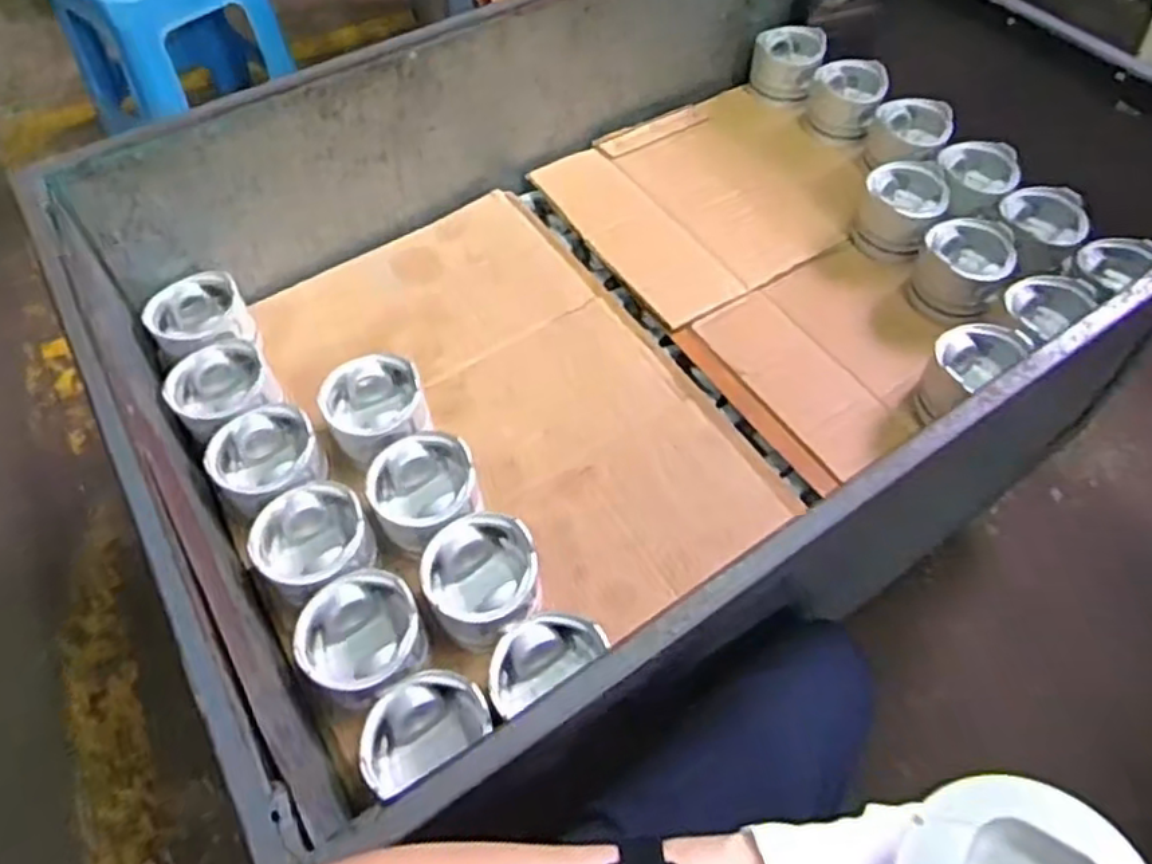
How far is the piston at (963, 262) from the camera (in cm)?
105.6
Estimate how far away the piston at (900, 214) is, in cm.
112.7
